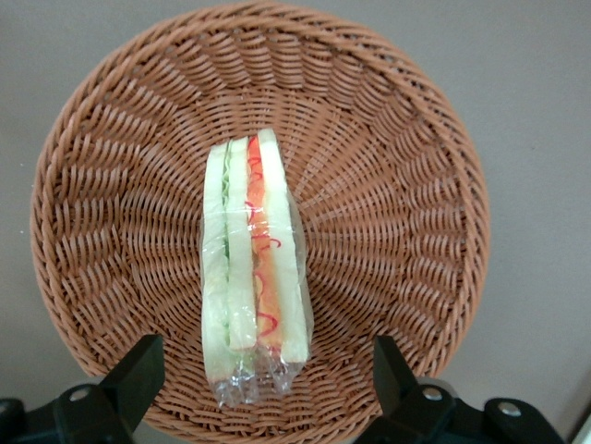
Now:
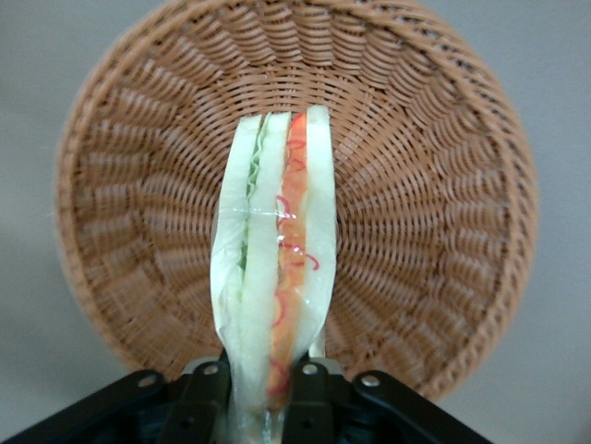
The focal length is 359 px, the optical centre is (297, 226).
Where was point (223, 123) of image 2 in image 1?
[202, 139]
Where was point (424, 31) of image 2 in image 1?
[382, 56]
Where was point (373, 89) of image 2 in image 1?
[340, 109]
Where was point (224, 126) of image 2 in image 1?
[203, 142]
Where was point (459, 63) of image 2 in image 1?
[413, 83]
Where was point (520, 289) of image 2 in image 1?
[479, 286]
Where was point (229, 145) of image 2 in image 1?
[207, 160]
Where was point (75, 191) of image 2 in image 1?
[54, 203]
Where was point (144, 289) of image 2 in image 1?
[120, 303]
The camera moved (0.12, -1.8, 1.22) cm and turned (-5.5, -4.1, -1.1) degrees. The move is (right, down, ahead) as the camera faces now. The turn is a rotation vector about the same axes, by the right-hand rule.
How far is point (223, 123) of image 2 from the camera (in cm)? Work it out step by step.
In image 1: (202, 139)
Lens distortion: small
Corrected for the turn = (202, 139) rotated by (5.5, 4.1, 1.1) degrees = (229, 102)
Disparity in y = 102 - 123 = -21 px
Pixels from centre = 102 - 226 = -124 px
Depth = (focal length * move down - pixels from centre * move ahead) / disparity = (359 * (-1.8) - (-124) * 1.22) / (-21) = (-646.2 - (-151.28)) / (-21) = -494.92 / (-21) = 23.6 cm
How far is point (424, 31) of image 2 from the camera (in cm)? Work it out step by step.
In image 1: (382, 56)
Lens distortion: small
Corrected for the turn = (382, 56) rotated by (5.5, 4.1, 1.1) degrees = (419, 10)
Disparity in y = 10 - 31 = -21 px
Pixels from centre = 10 - 226 = -216 px
Depth = (focal length * move down - pixels from centre * move ahead) / disparity = (359 * (-1.8) - (-216) * 1.22) / (-21) = (-646.2 - (-263.52)) / (-21) = -382.68 / (-21) = 18.2 cm
